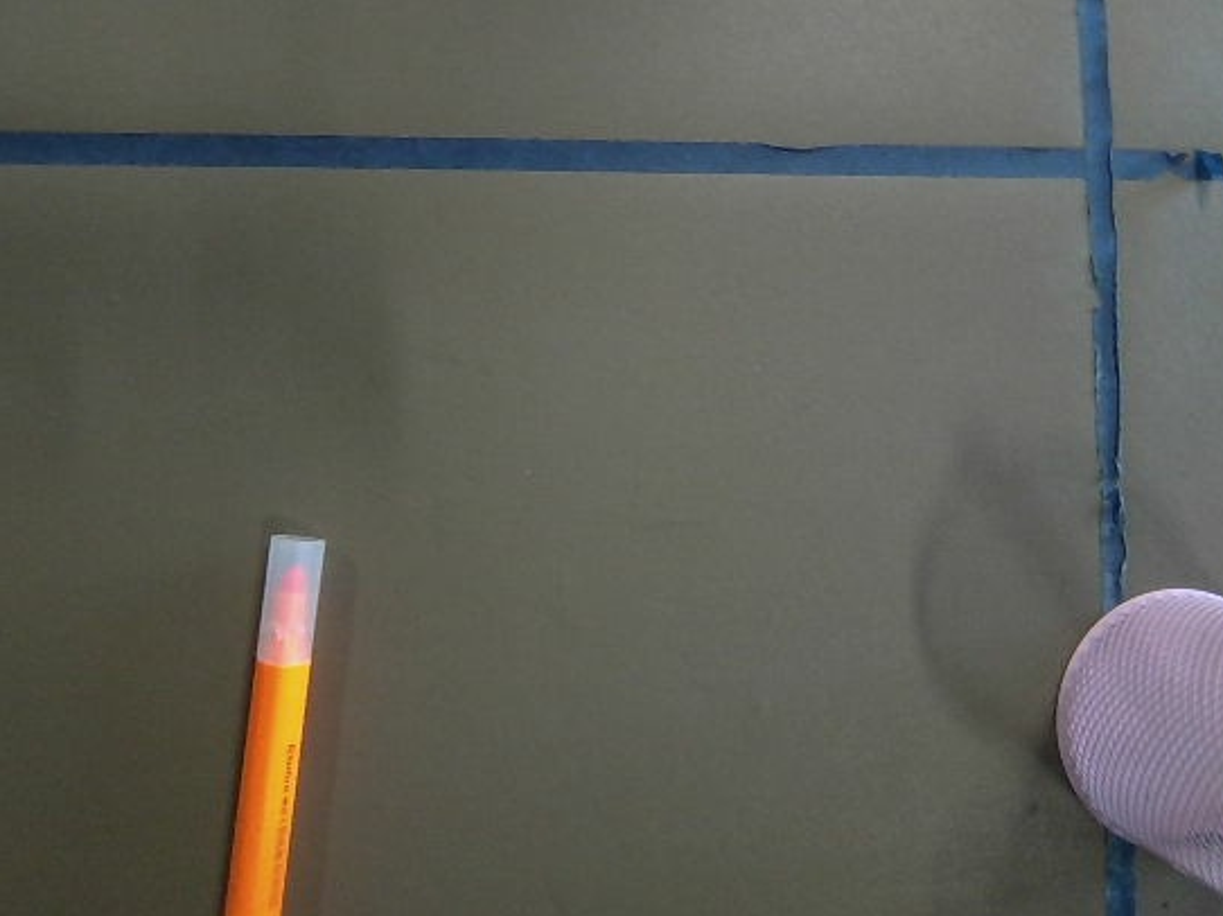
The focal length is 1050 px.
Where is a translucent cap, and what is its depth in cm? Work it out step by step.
Position in the image: (296, 558)
Edges: (282, 665), (298, 537)
Size in the image = √((298 − 282)² + (665 − 537)²) = 129 px
Actual size ≈ 3.7 cm
Distance = focal length × actual size / size in the image = 1050 × 3.7 / 129 = 30.1 cm
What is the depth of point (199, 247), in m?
0.317
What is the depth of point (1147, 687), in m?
0.301
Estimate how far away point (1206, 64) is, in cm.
34.7
